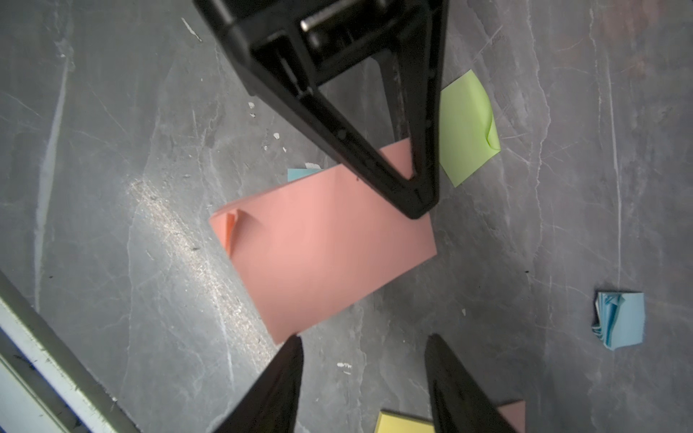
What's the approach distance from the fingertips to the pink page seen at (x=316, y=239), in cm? 1.4
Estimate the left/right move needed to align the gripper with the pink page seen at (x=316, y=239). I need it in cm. 1.6 left
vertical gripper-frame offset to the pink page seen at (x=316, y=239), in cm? 3.8 up
